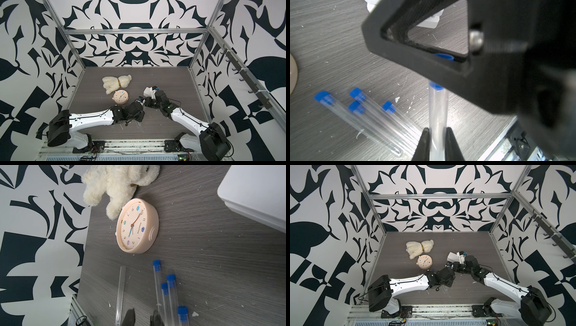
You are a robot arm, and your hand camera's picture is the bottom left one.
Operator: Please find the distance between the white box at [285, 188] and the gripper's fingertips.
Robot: Approximately 15.1 centimetres.
